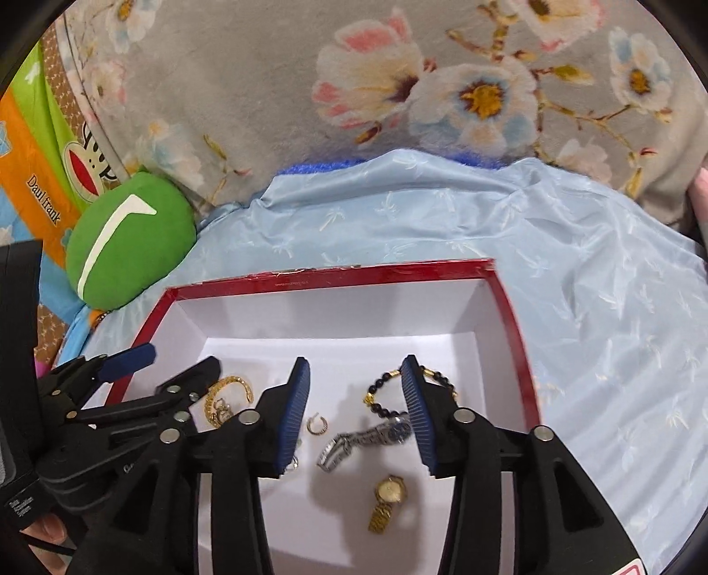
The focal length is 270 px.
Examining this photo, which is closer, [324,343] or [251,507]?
[251,507]

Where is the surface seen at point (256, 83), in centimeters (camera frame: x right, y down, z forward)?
(-15.9, -34.1, 31.7)

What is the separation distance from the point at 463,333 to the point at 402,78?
0.356 metres

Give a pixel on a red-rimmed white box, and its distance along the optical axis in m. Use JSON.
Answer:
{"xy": [336, 276], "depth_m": 0.217}

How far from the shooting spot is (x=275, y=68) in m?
0.294

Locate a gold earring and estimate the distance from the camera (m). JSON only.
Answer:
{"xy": [318, 424], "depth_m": 0.219}

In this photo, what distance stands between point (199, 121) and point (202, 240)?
24.2 centimetres

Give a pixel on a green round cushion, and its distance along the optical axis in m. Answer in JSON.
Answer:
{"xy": [128, 239], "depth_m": 0.415}

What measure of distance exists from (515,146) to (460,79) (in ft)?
0.492

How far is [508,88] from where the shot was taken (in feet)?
0.869

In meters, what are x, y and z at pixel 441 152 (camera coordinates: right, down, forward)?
(0.145, -0.246, 0.404)

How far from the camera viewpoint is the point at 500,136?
34.3cm

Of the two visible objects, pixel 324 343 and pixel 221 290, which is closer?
pixel 221 290

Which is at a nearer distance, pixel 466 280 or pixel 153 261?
pixel 466 280

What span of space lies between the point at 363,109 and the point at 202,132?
0.992 ft

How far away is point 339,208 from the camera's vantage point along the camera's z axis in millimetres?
412

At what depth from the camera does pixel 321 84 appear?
32.0 centimetres

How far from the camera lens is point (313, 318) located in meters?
0.255

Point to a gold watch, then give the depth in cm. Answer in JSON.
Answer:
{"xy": [387, 500], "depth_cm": 15.3}

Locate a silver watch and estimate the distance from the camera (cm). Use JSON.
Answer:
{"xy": [367, 440], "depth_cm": 19.3}

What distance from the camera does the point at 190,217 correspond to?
51.5 centimetres

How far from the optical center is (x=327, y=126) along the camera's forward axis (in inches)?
15.34

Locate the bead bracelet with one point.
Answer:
(385, 393)
